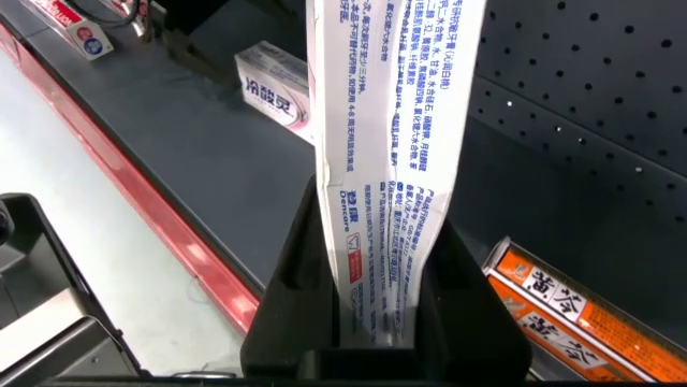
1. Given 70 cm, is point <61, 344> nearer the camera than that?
yep
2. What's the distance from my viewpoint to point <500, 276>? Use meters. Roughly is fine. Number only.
0.23
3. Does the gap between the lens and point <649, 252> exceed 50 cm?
nope
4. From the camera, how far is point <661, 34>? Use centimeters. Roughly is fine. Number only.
24
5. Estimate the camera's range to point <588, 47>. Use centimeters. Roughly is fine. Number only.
28
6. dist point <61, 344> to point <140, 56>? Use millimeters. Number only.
379
